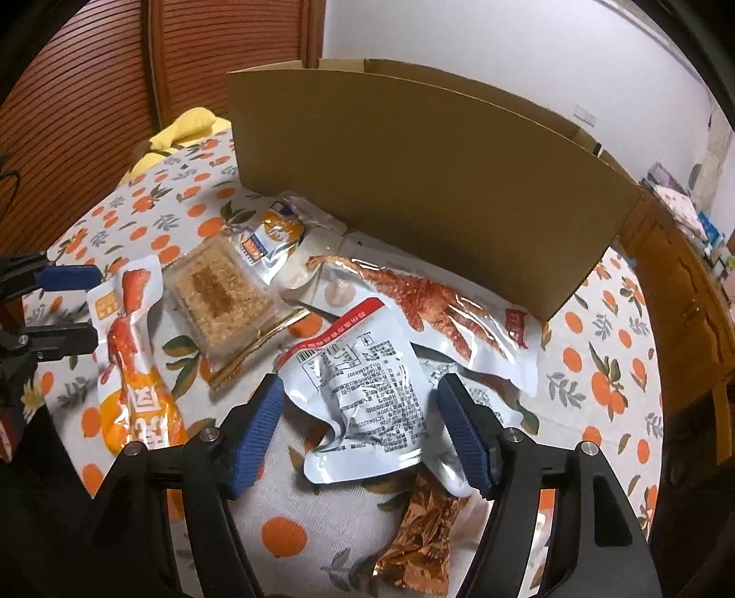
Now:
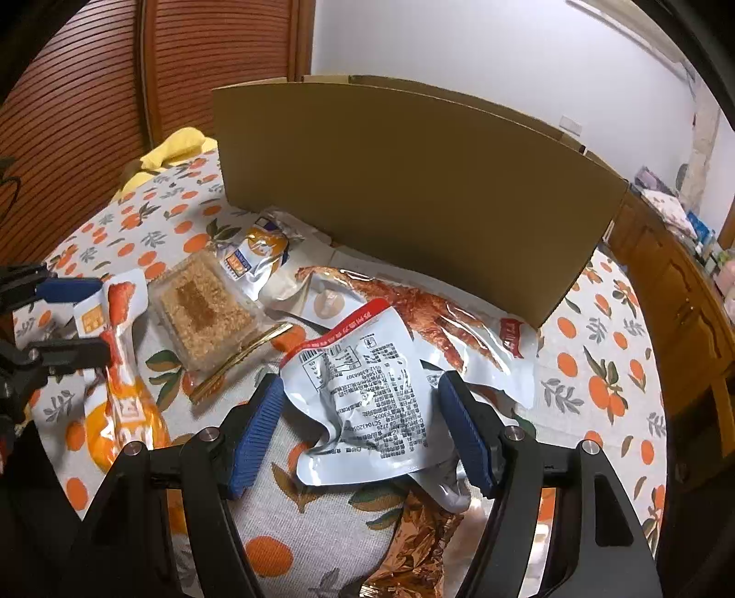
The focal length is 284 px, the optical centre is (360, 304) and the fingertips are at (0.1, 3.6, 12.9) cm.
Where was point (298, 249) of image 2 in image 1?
[309, 236]
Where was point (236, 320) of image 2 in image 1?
[253, 307]
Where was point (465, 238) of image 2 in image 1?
[475, 230]
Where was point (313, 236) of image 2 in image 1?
[329, 222]
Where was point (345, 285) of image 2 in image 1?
[356, 274]
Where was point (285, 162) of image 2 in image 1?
[301, 147]
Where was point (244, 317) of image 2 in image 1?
[262, 303]
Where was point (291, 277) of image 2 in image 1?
[302, 266]
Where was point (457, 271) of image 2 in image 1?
[466, 262]
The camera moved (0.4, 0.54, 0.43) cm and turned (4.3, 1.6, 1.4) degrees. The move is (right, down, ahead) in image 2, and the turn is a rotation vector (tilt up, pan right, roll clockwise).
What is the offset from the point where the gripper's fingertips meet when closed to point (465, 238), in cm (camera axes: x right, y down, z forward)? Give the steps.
Match in image 1: (475, 230)
Lens distortion: too large to triangulate
Depth ~ 16.2 cm
Right of the camera ~ 6.4 cm
Down from the camera ~ -4.1 cm
From the fingertips = (right, down, depth) - fingertips = (6.4, -4.1, 16.2) - (0.1, 3.6, 12.9) = (6.3, -7.7, 3.3) cm
Would the fingertips close on that exact spot? no
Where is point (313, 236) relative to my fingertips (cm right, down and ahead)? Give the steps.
Match in image 1: (329, 222)
Lens distortion: small
With the camera's turn undone = (329, 222) rotated by (-4.3, -1.6, -1.4) degrees = (320, 245)
Shift in y = 245 - 236 = 9 px, too small to triangulate
Depth ~ 21.2 cm
Right of the camera ~ -3.6 cm
Down from the camera ~ -5.3 cm
From the fingertips = (right, down, depth) - fingertips = (-3.6, -5.3, 21.2) - (0.1, 3.6, 12.9) = (-3.7, -8.9, 8.3) cm
Would the fingertips close on that exact spot? no
